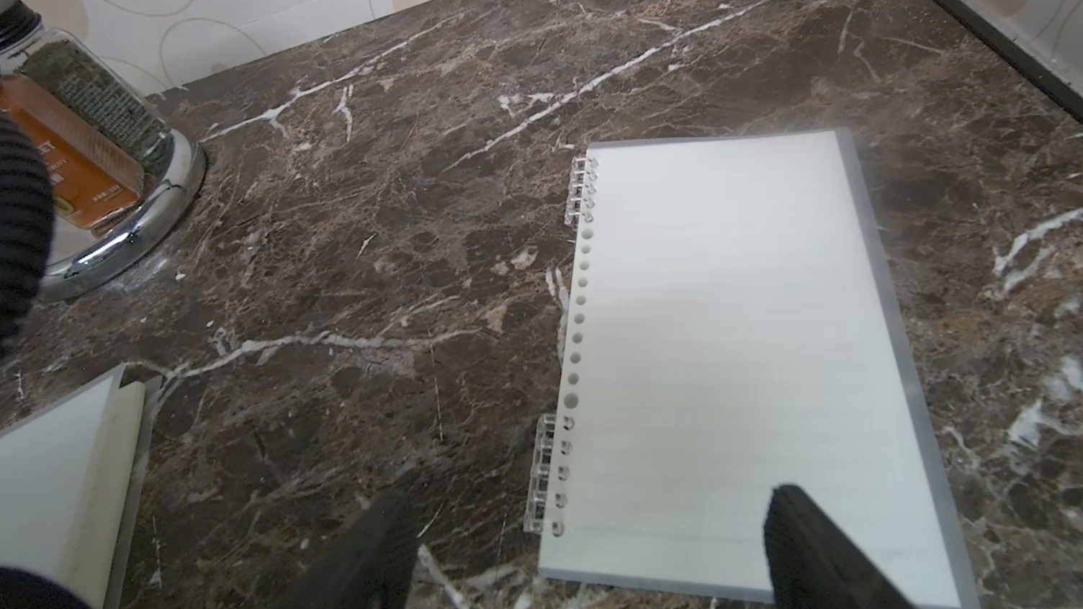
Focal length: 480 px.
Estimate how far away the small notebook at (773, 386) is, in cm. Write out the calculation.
Real size ≈ 21.1 cm
Edges: (750, 599), (801, 134)
Size in the image = √((801 - 750)² + (599 - 134)²) = 468 px
Depth = focal length · real size / size in the image = 480 · 21.1 / 468 = 21.6 cm
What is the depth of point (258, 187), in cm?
36.1
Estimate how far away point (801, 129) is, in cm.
28.9
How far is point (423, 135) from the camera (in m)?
0.355
